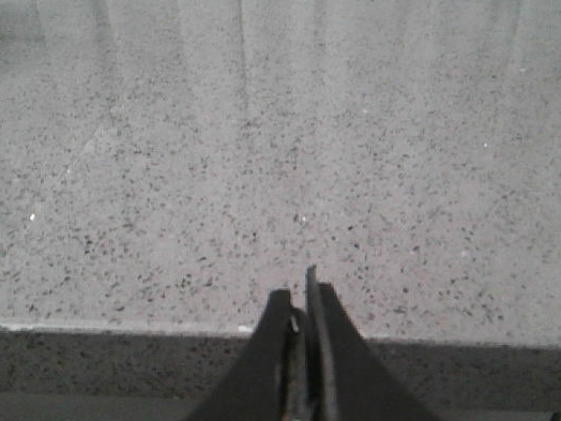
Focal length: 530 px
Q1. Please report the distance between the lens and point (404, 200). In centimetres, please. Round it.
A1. Around 24 cm

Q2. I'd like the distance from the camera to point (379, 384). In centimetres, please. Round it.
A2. Around 8 cm

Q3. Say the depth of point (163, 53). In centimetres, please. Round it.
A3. Around 38 cm

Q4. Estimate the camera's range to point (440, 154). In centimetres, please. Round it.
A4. Around 27 cm

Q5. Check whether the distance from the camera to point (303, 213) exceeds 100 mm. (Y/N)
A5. Y

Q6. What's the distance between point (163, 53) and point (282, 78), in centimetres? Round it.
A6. Around 10 cm

